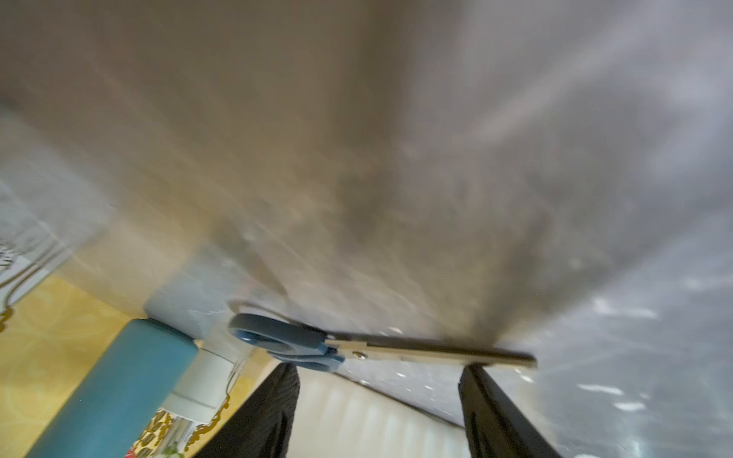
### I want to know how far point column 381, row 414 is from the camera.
20.6 centimeters from the camera.

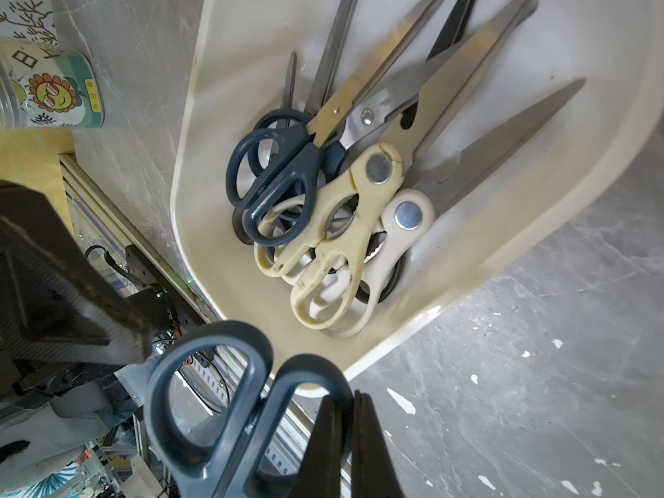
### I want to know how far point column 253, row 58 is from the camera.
15.8 centimeters from the camera.

